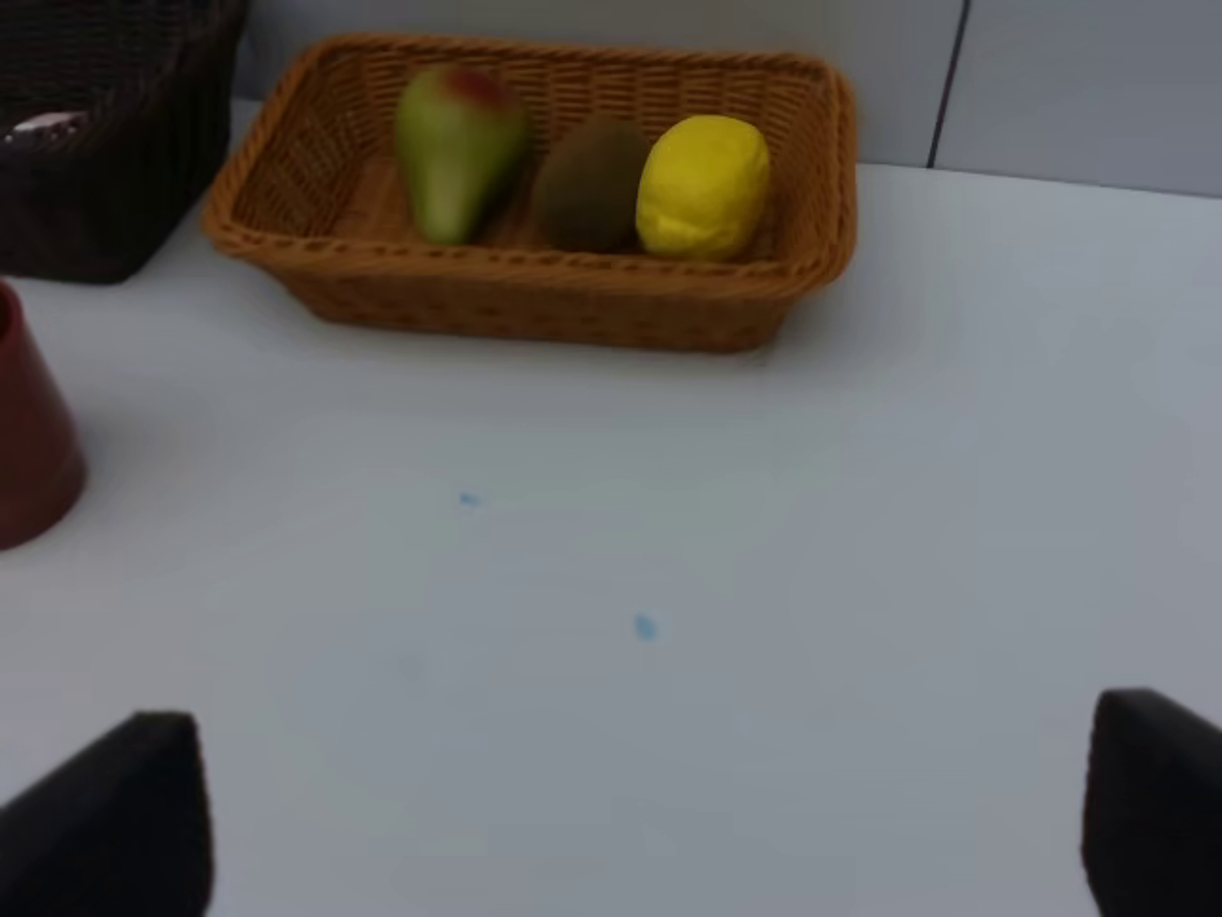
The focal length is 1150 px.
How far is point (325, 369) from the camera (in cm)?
56.1
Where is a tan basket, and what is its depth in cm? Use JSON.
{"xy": [308, 201], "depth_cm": 59.8}
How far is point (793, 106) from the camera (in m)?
0.623
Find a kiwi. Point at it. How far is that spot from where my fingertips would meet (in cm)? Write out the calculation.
Where the fingertips would meet: pixel (654, 761), depth ≈ 12.0 cm
Kiwi: pixel (583, 201), depth ≈ 55.9 cm
Ahead = object depth - fingertip depth = 55.9 - 12.0 = 43.9 cm
Right of the fingertips ≈ -1.7 cm
Down from the fingertips ≈ -15.9 cm
Total distance = √(ahead² + right² + down²) = √(43.9² + (-1.7)² + (-15.9)²) = 46.7 cm
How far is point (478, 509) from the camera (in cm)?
49.8
